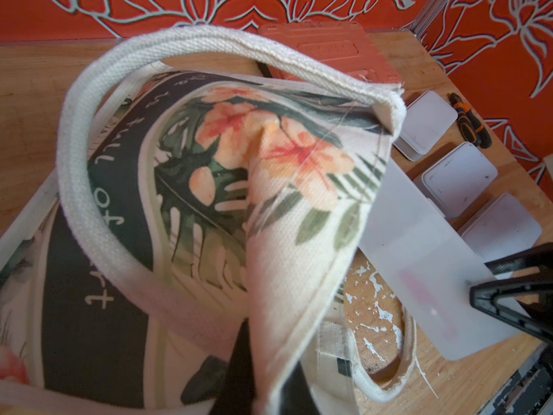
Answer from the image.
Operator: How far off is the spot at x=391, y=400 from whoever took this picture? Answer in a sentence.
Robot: The depth is 30.7 centimeters.
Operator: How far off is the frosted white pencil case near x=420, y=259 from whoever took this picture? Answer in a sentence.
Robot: The depth is 22.3 centimeters.
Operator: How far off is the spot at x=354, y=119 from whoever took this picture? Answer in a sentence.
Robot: The depth is 11.2 centimeters.
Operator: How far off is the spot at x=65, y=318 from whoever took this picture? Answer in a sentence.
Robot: The depth is 10.9 centimeters.
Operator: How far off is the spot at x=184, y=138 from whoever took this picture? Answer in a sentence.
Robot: The depth is 11.7 centimeters.
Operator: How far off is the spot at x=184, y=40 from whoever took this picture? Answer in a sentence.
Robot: The depth is 11.4 centimeters.
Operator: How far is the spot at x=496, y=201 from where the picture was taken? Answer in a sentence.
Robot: The spot at x=496, y=201 sits about 47.8 centimeters away.
